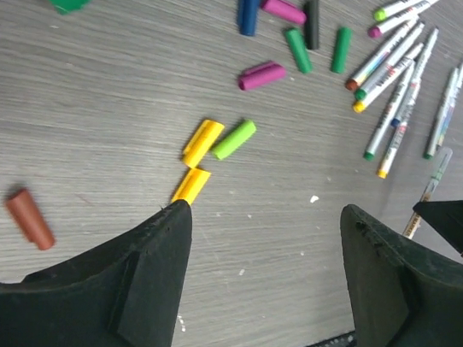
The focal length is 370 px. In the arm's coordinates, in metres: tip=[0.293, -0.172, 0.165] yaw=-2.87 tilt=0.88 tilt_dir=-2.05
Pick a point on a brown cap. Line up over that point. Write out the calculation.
Brown cap: at (20, 204)
Going straight down, the gripper lands at: (133, 144)
Gap right in the image ≈ -0.072 m
Gap up in the image ≈ -0.025 m
Image right, in the arm's axes = (cos(yaw), sin(yaw)) = (cos(-2.87), sin(-2.87)) = (-0.963, -0.268)
Image up, in the arm's axes = (-sin(yaw), cos(yaw)) = (0.268, -0.963)
Move = gap right × image right + gap up × image up = -0.072 × (-0.963, -0.268) + (-0.025) × (0.268, -0.963) = (0.063, 0.043) m
New position = tip + move = (0.293, -0.172) + (0.063, 0.043) = (0.356, -0.129) m
Length of the move = √(0.063² + 0.043²) = 0.076 m
Lined up to begin with (within 0.02 m)? 0.076 ≥ 0.02, so no
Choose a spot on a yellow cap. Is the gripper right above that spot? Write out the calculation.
Yellow cap: at (208, 131)
Going straight down, the gripper lands at: (133, 144)
Gap right in the image ≈ 0.055 m
Gap up in the image ≈ 0.004 m
Image right, in the arm's axes = (cos(yaw), sin(yaw)) = (cos(-2.87), sin(-2.87)) = (-0.963, -0.268)
Image up, in the arm's axes = (-sin(yaw), cos(yaw)) = (0.268, -0.963)
Move = gap right × image right + gap up × image up = 0.055 × (-0.963, -0.268) + 0.004 × (0.268, -0.963) = (-0.052, -0.019) m
New position = tip + move = (0.293, -0.172) + (-0.052, -0.019) = (0.241, -0.191) m
Length of the move = √((-0.052)² + (-0.019)²) = 0.055 m
Lined up (within 0.02 m)? 0.055 ≥ 0.02, so no
